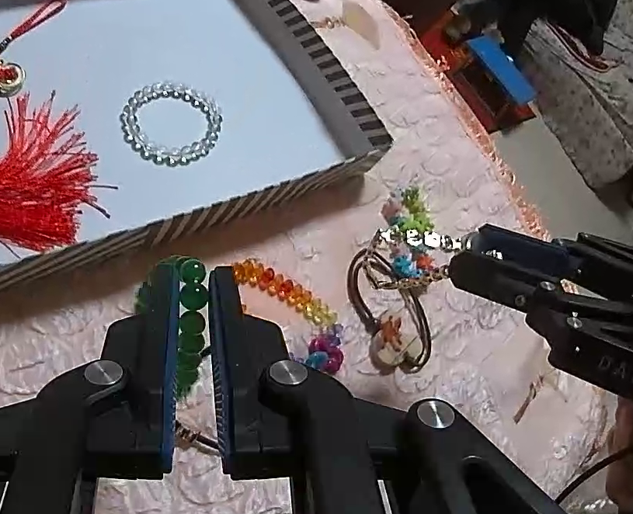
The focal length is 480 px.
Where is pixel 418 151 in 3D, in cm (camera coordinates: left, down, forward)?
(-8.8, -8.4, 39.2)

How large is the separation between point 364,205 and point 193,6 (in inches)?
8.34

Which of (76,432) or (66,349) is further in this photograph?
(66,349)

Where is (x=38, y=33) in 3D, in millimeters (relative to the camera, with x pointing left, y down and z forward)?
(188, -152, 262)

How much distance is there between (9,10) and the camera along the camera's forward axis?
25.7 centimetres

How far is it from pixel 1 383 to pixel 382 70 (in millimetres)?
397

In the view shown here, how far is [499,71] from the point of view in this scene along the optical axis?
1944 mm

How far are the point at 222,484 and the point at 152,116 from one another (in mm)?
223

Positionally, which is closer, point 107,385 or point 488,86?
point 107,385

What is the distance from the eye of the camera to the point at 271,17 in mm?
360

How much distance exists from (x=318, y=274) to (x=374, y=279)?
43 mm

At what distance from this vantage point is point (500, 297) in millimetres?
202

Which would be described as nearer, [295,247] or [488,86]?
[295,247]

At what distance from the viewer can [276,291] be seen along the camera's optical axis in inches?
10.91

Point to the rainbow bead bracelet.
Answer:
[285, 294]

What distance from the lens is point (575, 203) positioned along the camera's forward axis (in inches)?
83.41

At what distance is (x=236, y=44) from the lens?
1.132 feet

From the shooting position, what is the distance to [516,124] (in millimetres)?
2149
